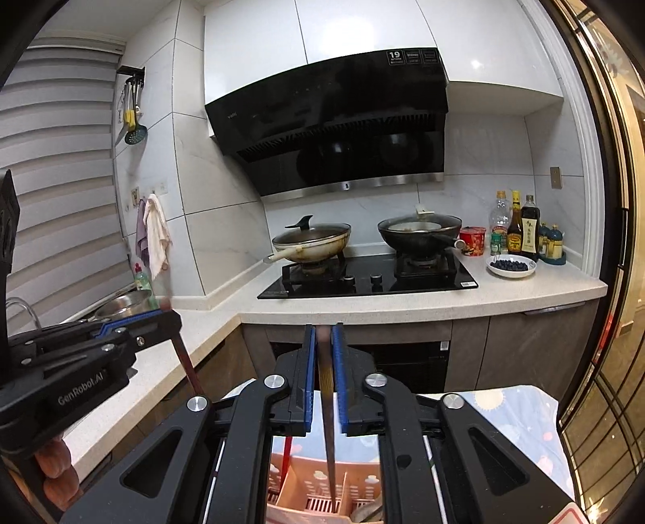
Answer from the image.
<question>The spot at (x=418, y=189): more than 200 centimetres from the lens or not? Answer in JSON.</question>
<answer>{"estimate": false}</answer>
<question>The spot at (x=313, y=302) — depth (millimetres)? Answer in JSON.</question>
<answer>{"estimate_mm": 796}</answer>
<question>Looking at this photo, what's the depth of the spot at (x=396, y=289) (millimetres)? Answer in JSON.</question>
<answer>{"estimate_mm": 777}</answer>
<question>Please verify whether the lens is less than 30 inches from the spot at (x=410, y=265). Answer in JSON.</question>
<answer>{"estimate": false}</answer>
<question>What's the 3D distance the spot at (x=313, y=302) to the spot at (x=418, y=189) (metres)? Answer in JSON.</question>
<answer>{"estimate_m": 0.734}</answer>
